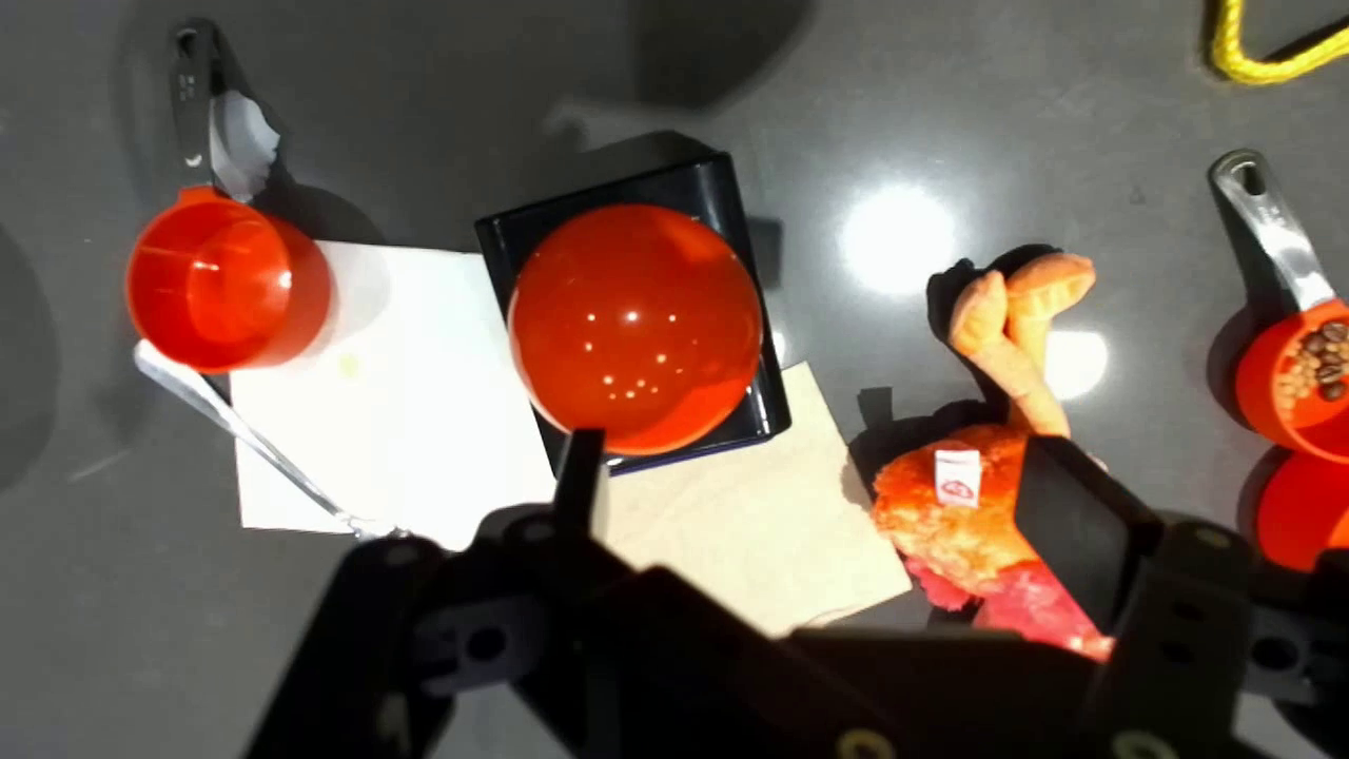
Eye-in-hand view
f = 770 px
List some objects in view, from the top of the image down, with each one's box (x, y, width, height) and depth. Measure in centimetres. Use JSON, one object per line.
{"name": "yellow rope", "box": [1212, 0, 137, 85], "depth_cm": 30.5}
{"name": "red measuring cup", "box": [125, 19, 206, 354], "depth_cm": 35.8}
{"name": "crumpled white paper", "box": [210, 91, 70, 112], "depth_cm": 34.2}
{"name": "red measuring cup", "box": [1211, 150, 138, 314], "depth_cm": 34.1}
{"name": "black square plate", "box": [475, 153, 315, 320], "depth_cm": 26.8}
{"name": "white paper napkin", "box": [231, 241, 323, 308], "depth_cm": 37.6}
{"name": "orange rubber chicken toy", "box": [873, 252, 240, 407], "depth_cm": 31.9}
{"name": "silver spoon", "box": [133, 339, 274, 202], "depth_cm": 37.9}
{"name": "beige paper napkin", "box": [597, 364, 314, 272], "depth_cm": 38.5}

